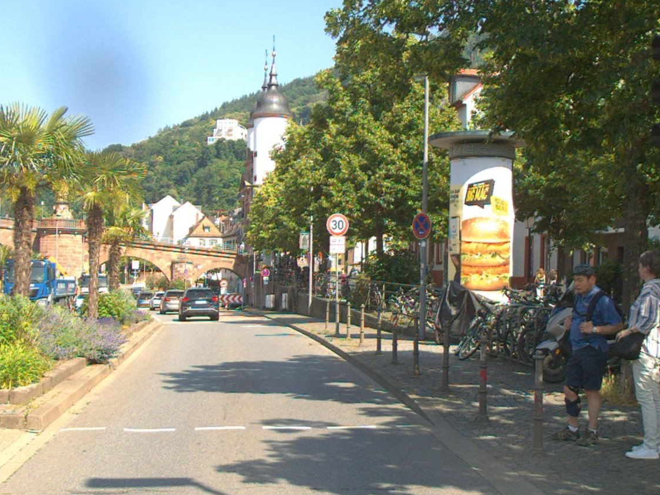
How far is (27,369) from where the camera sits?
36.3ft

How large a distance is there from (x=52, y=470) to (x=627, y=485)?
4.47 m

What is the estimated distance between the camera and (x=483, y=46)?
1055cm

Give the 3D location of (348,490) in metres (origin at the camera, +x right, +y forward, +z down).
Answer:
(0.14, 6.92, 1.71)

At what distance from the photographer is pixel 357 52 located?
11647 mm

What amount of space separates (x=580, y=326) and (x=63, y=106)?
31.0ft

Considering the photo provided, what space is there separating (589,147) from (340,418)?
4498mm

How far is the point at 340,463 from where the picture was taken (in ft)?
25.7

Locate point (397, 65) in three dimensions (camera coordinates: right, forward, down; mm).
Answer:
(817, 11539, -2092)

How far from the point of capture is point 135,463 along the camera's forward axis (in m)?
7.90

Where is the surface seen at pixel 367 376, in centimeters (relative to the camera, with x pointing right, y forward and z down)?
(60, 1525, 199)

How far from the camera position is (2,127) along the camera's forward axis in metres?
14.6

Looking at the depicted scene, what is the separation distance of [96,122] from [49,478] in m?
9.21

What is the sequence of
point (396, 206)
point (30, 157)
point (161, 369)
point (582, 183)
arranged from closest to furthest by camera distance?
point (30, 157), point (161, 369), point (582, 183), point (396, 206)

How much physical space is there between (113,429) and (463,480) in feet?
12.9

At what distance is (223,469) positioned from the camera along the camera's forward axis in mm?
7500

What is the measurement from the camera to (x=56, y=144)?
49.3 feet

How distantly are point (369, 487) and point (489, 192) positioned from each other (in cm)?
1449

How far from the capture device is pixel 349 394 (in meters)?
12.7

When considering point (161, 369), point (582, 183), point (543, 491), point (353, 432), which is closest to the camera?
point (543, 491)

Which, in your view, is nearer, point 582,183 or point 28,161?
point 28,161

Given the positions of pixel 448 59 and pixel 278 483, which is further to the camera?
pixel 448 59

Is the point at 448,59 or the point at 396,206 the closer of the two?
the point at 448,59
